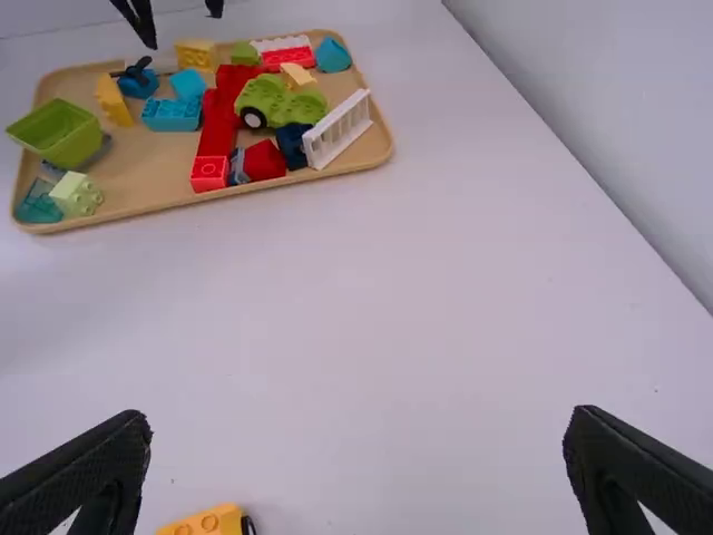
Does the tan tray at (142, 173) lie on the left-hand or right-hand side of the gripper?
Left.
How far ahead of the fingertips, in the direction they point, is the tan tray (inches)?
14.8 inches.
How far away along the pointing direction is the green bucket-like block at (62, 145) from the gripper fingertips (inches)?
13.7 inches.
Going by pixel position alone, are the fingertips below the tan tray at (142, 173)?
Yes.
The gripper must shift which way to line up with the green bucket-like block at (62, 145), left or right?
Left.
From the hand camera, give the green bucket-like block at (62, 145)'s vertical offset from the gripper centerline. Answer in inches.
0.1 inches up.
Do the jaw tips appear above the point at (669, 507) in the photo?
Yes.
